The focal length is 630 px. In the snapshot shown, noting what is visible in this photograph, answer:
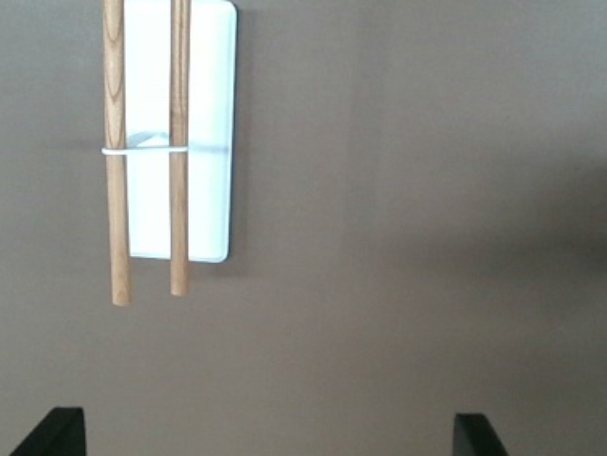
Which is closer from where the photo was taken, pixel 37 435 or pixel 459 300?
pixel 37 435

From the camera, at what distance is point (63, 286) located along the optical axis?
0.625m

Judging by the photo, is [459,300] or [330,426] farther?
[330,426]

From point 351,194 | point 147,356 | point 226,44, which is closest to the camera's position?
point 226,44

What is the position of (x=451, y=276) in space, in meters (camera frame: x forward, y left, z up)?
(0.601, -0.143, -0.046)

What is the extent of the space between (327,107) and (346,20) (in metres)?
0.078

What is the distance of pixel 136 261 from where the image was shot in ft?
2.018

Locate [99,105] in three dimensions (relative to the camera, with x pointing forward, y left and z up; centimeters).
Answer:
(58.0, 19.1, 11.5)

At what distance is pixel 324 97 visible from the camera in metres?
0.567

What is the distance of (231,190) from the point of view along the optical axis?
592 millimetres

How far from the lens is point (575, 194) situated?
1.889 feet

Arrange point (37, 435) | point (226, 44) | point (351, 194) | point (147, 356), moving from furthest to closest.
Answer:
point (147, 356), point (351, 194), point (226, 44), point (37, 435)

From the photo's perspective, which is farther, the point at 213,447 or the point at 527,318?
the point at 213,447

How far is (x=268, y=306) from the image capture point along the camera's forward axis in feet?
2.031

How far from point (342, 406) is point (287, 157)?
261mm

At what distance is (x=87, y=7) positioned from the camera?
1.831 ft

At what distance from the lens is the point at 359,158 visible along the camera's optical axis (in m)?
0.578

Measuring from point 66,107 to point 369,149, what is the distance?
285mm

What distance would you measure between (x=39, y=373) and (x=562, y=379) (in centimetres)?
53.3

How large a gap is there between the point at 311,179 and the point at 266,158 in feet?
0.152

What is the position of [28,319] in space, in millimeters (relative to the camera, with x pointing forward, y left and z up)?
(636, 280, -93)

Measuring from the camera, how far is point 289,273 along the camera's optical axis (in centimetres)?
60.9

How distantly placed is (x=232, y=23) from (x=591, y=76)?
323 millimetres
